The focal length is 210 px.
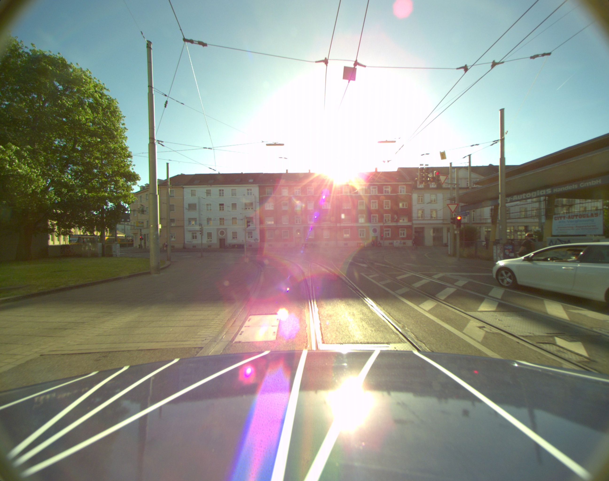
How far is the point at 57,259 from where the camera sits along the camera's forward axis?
18459mm

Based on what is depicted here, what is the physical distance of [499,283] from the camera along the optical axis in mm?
6803

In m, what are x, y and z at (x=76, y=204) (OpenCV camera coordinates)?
(-16.73, -2.78, 15.58)

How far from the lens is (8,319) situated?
489 cm

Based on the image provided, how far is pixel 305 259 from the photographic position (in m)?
18.7

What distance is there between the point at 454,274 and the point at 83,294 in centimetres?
1457

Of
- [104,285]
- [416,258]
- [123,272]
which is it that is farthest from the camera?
[416,258]

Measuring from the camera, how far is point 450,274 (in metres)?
10.1

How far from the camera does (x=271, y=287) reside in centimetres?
781

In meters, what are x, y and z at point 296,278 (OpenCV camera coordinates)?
(-0.41, 1.58, 9.40)

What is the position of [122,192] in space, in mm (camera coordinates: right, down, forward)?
(-16757, -4651, 19598)

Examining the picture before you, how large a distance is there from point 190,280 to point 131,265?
7.95 meters

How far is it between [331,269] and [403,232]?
147ft

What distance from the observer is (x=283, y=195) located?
50.6 meters

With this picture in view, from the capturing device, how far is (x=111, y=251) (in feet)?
69.2

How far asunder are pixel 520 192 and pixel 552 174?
2.57 metres

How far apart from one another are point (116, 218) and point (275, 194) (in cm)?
3423

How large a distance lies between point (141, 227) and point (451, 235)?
59.5 metres

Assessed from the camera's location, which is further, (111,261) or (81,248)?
(81,248)

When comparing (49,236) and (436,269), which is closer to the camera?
(436,269)

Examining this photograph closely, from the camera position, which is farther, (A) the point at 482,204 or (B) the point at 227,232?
(B) the point at 227,232

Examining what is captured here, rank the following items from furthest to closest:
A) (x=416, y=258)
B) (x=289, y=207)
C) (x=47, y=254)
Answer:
(x=289, y=207)
(x=47, y=254)
(x=416, y=258)

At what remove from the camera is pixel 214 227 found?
5055cm
